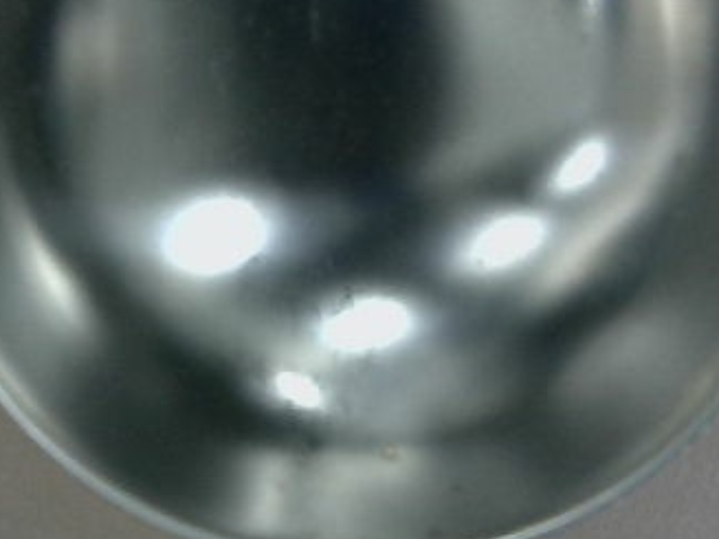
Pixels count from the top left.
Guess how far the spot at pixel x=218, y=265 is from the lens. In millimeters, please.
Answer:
119
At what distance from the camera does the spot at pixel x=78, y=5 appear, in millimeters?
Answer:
116
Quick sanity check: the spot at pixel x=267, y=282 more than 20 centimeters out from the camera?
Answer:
Nope.
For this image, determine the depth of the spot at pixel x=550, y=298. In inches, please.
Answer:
4.9
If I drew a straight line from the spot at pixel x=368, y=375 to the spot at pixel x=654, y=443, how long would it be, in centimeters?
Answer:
3.3
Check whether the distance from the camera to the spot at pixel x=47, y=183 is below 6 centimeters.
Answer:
Nope.
